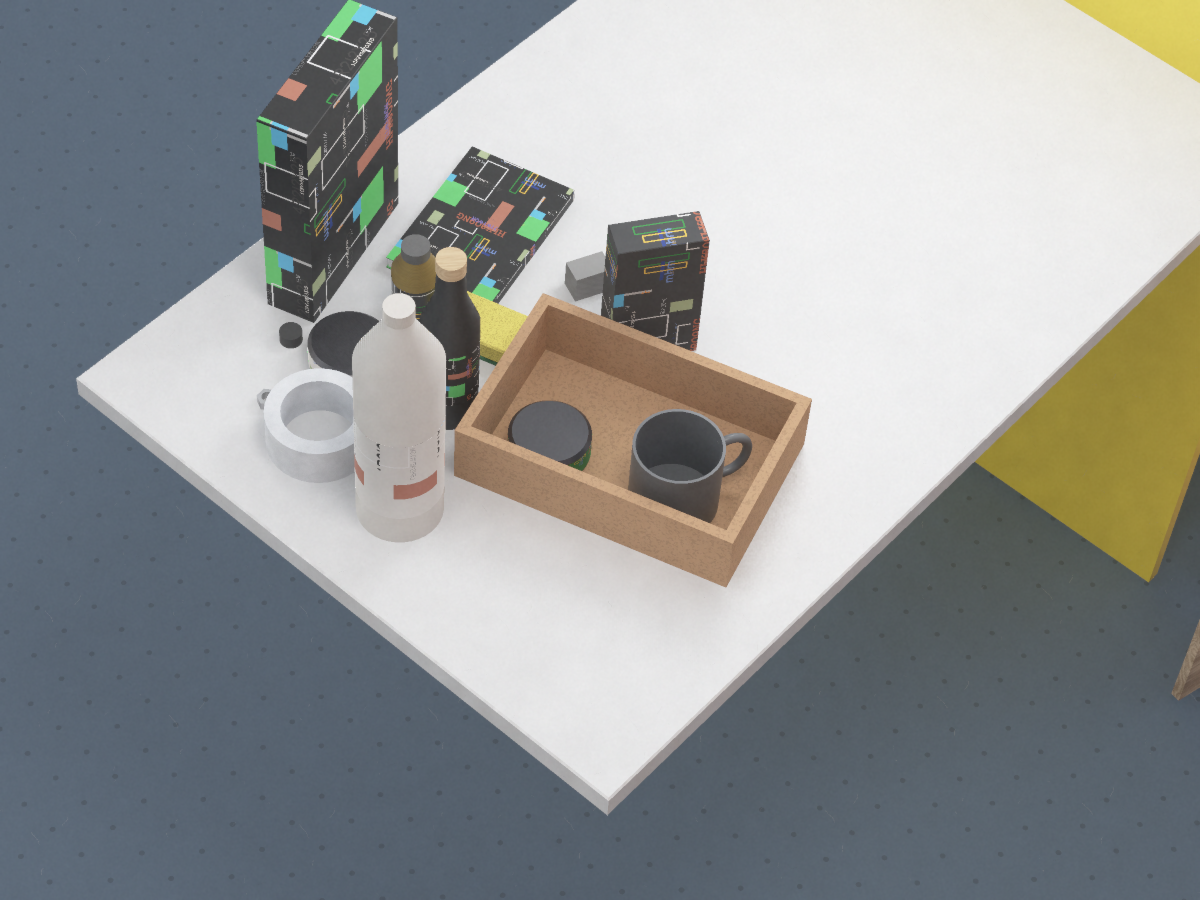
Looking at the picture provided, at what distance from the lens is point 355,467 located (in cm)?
285.0

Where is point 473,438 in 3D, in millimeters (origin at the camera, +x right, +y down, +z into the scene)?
(-125, -11, 2883)

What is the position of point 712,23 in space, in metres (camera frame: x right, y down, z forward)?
(0.129, -0.489, 3.356)

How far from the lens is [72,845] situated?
3643mm

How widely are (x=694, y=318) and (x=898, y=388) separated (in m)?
0.226

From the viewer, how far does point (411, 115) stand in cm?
442.5

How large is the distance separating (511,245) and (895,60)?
0.534m

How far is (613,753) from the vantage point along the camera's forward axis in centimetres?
275.9

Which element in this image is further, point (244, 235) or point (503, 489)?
point (244, 235)

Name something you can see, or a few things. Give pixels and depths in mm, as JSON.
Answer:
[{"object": "book", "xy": [491, 219], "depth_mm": 3135}, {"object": "block", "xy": [585, 276], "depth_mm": 3070}]

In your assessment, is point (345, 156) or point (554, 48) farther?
point (554, 48)

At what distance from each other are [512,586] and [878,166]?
698mm

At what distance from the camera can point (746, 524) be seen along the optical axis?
9.358ft

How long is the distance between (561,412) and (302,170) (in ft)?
1.167

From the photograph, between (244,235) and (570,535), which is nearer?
(570,535)

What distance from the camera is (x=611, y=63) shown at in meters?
3.309

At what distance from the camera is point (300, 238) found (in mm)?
2958

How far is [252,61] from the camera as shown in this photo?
447.7 centimetres
